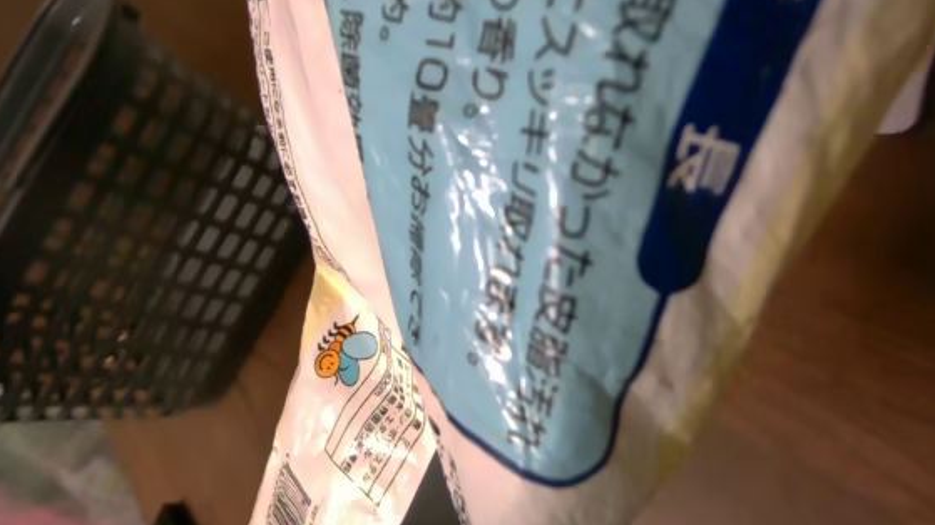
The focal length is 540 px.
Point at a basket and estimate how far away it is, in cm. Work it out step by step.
Pixel: (136, 241)
Edges: (135, 12), (135, 413)
Size in pixels = 413 - 12 = 401 px
True size ≈ 39.2 cm
Distance from the camera = focal length * true size / size in pixels = 540 * 39.2 / 401 = 52.8 cm
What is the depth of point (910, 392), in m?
0.289
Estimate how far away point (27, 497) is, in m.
0.857
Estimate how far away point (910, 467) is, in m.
0.279
